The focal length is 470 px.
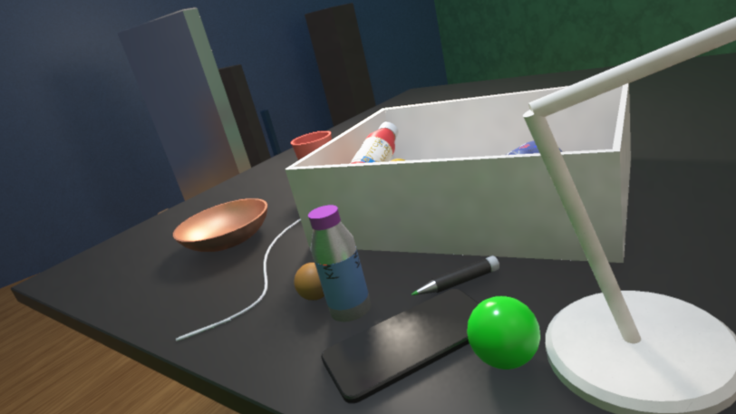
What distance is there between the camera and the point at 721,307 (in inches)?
15.33

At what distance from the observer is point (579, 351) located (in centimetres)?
35.9

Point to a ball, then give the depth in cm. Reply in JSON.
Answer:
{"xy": [308, 283], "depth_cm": 52.2}

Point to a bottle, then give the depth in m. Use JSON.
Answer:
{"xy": [338, 265], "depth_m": 0.469}

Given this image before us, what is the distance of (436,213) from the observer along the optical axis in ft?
1.821

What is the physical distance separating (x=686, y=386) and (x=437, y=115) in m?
0.586

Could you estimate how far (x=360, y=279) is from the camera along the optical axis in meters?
0.488

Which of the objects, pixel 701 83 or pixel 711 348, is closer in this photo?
pixel 711 348

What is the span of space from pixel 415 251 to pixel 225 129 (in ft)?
4.207

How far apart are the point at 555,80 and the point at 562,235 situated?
96.3 centimetres

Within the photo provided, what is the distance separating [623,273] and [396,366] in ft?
0.799

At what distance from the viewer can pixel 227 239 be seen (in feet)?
2.297

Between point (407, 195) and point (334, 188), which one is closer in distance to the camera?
point (407, 195)

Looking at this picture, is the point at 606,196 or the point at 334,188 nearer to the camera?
the point at 606,196

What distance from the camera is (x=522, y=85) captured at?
1346 mm

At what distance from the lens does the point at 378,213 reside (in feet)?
1.953

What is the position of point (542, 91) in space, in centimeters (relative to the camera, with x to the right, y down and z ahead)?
(26.8, -17.7, 72.0)

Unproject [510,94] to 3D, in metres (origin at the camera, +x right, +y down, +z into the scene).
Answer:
(0.226, -0.178, 0.744)

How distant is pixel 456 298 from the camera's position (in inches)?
18.61
